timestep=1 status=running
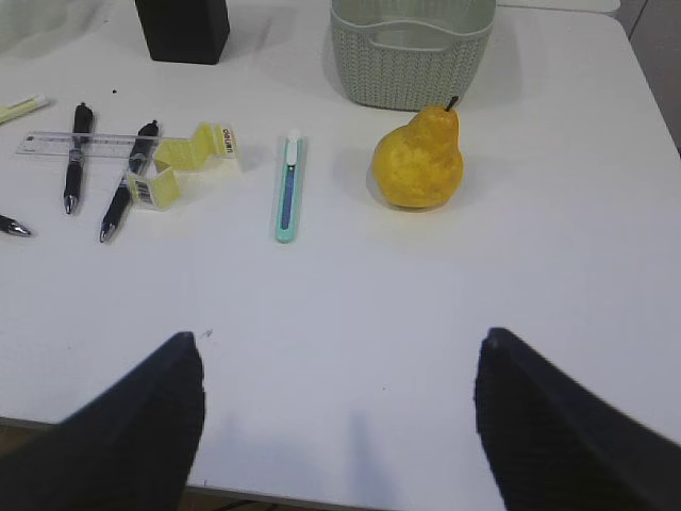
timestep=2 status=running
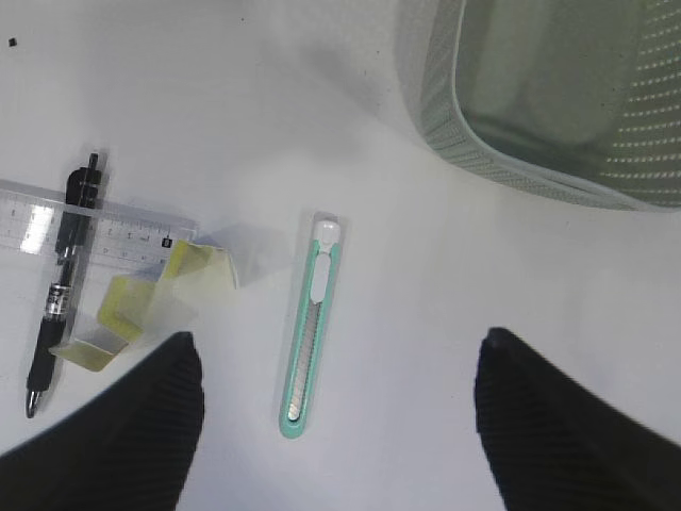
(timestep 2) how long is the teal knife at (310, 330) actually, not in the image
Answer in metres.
Around 0.130 meters long.
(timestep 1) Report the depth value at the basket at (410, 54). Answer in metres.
It's roughly 0.464 meters from the lens.
